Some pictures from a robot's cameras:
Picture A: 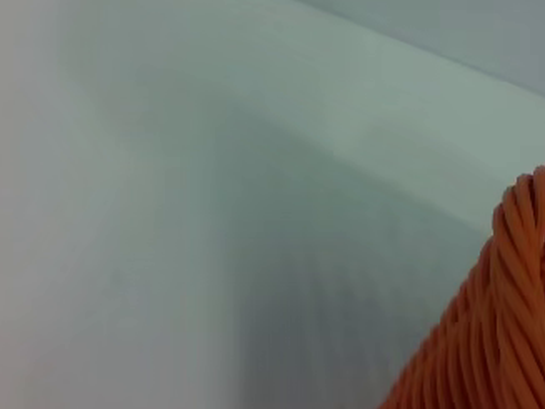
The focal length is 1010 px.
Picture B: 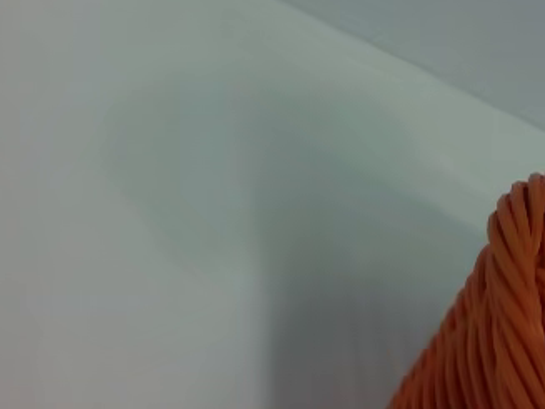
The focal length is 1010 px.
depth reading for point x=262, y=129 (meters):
0.346
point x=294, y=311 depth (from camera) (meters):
0.311
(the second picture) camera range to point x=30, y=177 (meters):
0.277
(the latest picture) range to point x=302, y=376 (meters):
0.299
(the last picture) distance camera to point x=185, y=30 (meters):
0.348
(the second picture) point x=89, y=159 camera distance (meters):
0.292
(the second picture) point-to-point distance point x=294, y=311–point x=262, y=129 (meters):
0.069
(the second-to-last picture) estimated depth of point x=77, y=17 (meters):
0.334
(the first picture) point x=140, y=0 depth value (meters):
0.356
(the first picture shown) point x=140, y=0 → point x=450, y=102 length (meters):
0.159
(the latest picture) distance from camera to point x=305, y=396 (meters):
0.296
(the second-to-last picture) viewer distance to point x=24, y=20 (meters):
0.319
